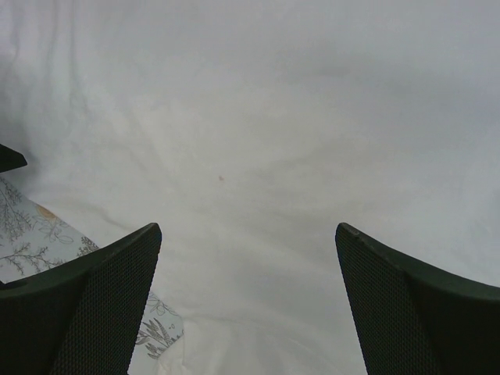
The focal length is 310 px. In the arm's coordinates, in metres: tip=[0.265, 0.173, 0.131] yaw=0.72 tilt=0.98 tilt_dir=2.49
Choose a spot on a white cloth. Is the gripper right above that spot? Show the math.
White cloth: pixel (247, 125)
Where the gripper would land: (289, 224)
Gap right in the image ≈ -0.037 m
Gap up in the image ≈ 0.088 m
Image right, in the arm's axes = (cos(yaw), sin(yaw)) = (cos(0.72), sin(0.72)) = (0.752, 0.659)
Image up, in the arm's axes = (-sin(yaw), cos(yaw)) = (-0.659, 0.752)
Move = gap right · image right + gap up · image up = -0.037 · (0.752, 0.659) + 0.088 · (-0.659, 0.752) = (-0.086, 0.042) m
Target = tip + move = (0.265, 0.173) + (-0.086, 0.042) = (0.179, 0.215) m
Distance to move = √((-0.086)² + 0.042²) = 0.096 m
Lined up (within 0.02 m)? 0.096 ≥ 0.02, so no
